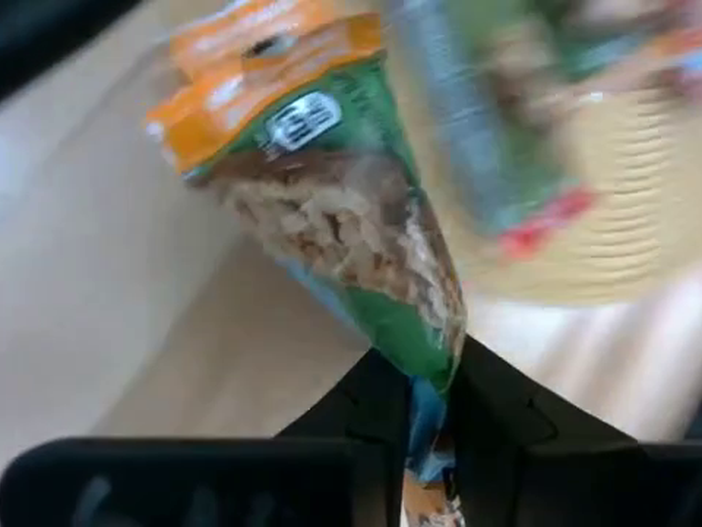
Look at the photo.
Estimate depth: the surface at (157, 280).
12.4 centimeters.
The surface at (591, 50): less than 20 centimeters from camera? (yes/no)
Yes.
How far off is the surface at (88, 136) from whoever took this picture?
11.4 centimeters.
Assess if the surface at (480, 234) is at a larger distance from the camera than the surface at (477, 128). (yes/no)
Yes.
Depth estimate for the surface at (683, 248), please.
20.8 centimeters.
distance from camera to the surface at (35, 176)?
11.1 centimeters.
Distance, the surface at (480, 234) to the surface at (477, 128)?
3.9 centimeters.
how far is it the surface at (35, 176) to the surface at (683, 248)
24.6 centimeters.
